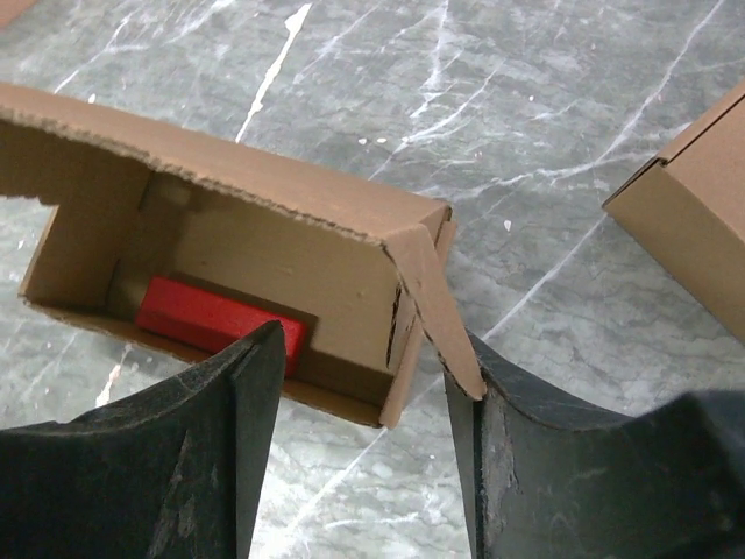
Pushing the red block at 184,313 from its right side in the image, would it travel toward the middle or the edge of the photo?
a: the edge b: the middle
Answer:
a
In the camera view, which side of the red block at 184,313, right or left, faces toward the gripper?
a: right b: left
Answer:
a
